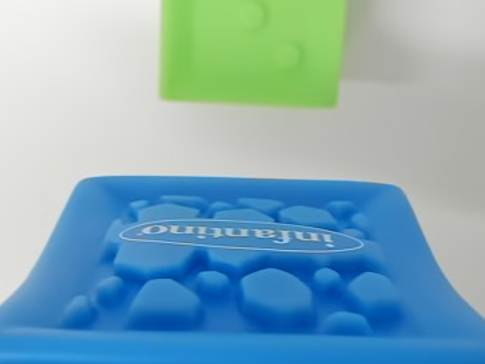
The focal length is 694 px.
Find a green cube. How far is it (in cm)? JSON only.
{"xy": [254, 8], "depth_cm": 20.3}
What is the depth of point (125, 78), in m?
0.26
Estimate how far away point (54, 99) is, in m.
0.26
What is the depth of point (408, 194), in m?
0.27
